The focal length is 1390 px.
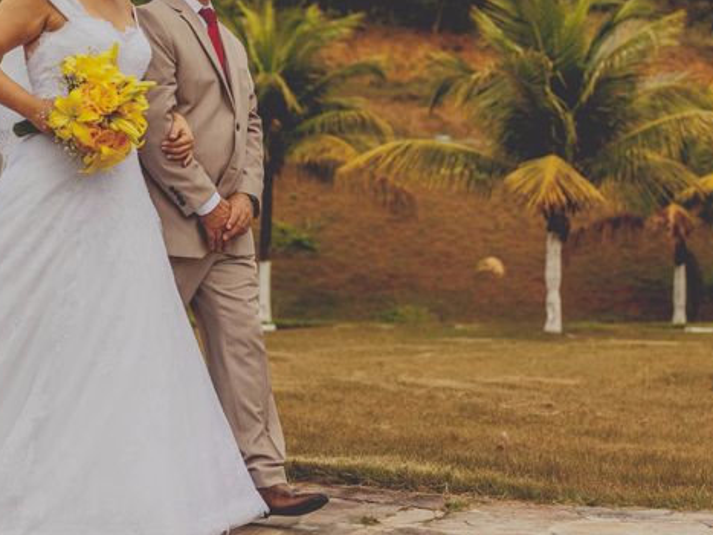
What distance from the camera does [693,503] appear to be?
18.7 feet

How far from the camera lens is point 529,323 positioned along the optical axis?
91.0 feet

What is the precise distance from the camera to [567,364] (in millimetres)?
15486

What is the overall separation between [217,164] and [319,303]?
77.3ft

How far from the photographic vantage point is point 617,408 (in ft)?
33.7

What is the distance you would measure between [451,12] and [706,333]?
21796mm

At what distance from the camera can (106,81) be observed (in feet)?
15.2

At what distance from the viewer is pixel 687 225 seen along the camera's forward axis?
84.6 ft

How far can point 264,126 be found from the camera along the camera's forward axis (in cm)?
2472

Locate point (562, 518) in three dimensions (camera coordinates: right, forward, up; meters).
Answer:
(0.78, 5.30, -0.96)

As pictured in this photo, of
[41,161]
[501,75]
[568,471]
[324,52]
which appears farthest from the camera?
[324,52]

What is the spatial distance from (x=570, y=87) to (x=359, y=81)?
16.1 metres

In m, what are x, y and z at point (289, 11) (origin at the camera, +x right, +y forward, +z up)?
(-1.27, 26.22, 4.84)

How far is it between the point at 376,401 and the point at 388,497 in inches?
201

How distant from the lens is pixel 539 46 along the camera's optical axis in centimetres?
2324

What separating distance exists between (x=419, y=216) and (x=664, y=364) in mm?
17092

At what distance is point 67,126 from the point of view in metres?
4.63

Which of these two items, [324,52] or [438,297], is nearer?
[438,297]

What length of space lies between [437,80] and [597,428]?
16625mm

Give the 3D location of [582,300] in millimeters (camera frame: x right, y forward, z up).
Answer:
(4778, 29334, -694)

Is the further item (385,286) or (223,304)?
(385,286)

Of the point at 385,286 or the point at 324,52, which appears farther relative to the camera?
the point at 324,52

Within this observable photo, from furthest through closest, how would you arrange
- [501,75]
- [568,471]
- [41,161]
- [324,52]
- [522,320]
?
[324,52] → [522,320] → [501,75] → [568,471] → [41,161]
